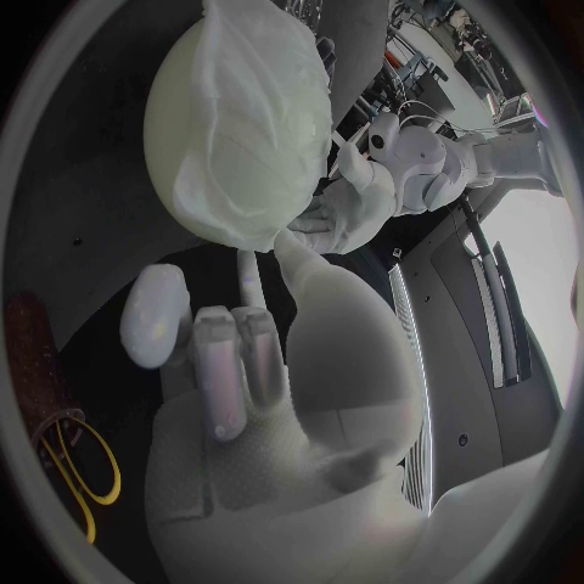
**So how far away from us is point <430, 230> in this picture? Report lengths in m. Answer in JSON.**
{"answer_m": 2.00}

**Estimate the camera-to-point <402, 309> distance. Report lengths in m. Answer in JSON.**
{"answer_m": 1.88}

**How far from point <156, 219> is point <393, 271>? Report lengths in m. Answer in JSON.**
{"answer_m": 3.09}

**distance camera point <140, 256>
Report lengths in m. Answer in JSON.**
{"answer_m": 0.19}

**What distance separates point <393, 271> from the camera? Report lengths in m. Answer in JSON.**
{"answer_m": 2.50}

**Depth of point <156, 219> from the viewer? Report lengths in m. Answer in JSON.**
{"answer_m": 0.18}

